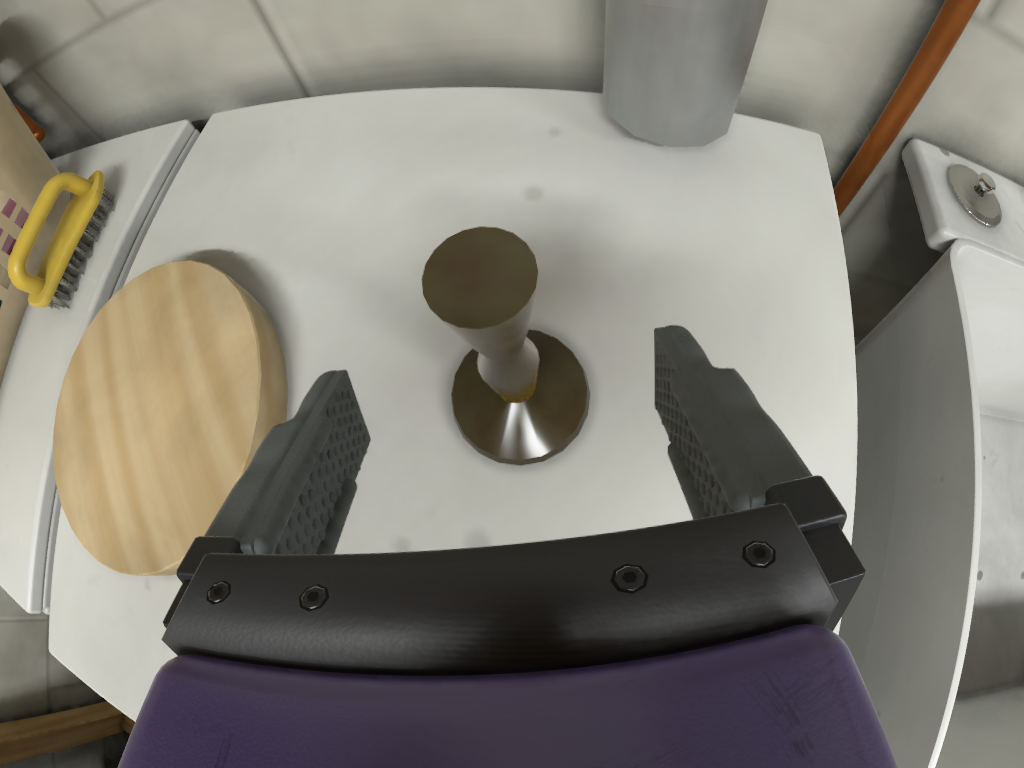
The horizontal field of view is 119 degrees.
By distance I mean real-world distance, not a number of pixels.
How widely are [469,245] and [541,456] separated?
0.142m

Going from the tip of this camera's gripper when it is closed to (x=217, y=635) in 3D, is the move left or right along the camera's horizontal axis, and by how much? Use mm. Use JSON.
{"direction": "left", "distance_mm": 39}

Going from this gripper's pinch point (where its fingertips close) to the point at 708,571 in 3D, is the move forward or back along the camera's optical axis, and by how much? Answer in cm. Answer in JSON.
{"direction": "back", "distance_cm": 9.7}

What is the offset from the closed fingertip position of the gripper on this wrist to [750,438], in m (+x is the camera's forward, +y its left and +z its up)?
(-0.063, -0.051, -0.010)

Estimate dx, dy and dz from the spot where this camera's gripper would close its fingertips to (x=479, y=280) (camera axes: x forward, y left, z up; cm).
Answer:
(-0.5, 0.7, 3.3)

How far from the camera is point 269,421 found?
0.273 m

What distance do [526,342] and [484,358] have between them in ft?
0.064

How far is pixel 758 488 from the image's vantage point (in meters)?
0.080

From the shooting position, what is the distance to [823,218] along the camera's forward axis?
0.975 feet

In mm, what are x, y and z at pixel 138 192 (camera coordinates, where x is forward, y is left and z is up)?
(390, 395, 202)

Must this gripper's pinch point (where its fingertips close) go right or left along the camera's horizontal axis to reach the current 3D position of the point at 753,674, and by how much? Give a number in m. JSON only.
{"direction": "right", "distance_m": 0.029}

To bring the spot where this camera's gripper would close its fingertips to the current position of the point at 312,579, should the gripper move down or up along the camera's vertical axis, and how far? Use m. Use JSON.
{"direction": "down", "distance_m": 0.028}

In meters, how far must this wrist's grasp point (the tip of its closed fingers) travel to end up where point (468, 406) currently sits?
0.120

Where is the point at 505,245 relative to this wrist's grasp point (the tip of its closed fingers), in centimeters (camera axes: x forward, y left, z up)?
(-0.2, -0.1, 4.5)

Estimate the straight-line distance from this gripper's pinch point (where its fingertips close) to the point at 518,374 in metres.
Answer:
0.060

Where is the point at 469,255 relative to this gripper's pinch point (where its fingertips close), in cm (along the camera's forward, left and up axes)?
(-0.1, 1.1, 4.1)

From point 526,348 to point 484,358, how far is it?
0.72 inches

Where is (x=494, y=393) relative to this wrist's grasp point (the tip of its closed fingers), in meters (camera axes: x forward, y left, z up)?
(0.109, 0.006, -0.004)

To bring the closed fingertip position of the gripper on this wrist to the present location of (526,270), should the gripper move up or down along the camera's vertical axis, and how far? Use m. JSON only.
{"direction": "up", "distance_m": 0.036}

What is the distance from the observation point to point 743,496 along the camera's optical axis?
8.0 cm
